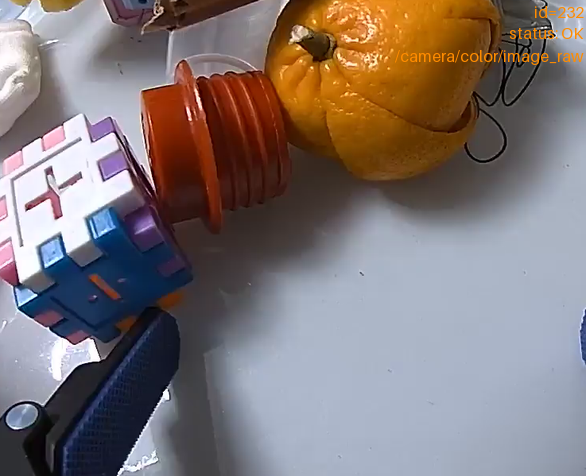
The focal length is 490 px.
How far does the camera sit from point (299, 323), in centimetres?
11.5 cm.
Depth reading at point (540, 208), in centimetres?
11.8 cm.
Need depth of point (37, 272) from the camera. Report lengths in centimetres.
8.9 cm.
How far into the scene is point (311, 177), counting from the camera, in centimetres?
13.4 cm.
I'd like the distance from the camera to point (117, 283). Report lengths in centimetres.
10.3 cm.
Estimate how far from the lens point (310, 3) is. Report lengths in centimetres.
10.5 cm.
